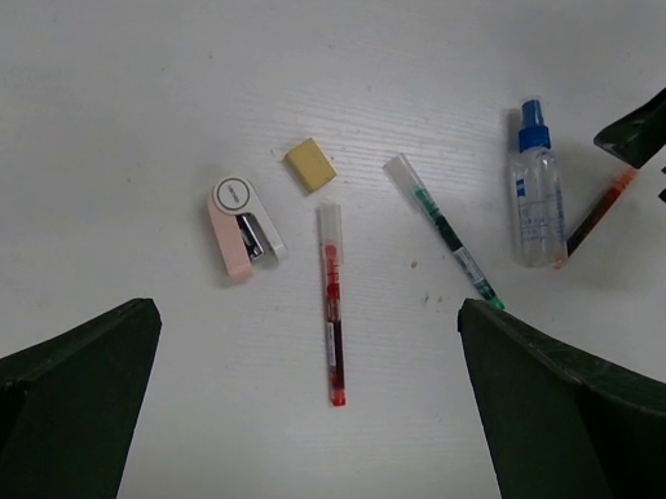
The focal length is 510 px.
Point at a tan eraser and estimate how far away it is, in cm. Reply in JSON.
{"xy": [305, 159], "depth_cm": 34.9}
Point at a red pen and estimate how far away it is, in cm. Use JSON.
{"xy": [329, 213], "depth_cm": 36.1}
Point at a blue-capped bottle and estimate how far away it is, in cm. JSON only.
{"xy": [536, 179], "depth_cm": 37.8}
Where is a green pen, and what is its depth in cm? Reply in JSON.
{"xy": [397, 168], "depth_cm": 37.4}
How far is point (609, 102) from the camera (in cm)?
42.1
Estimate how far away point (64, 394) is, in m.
0.10
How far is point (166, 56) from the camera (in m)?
0.34
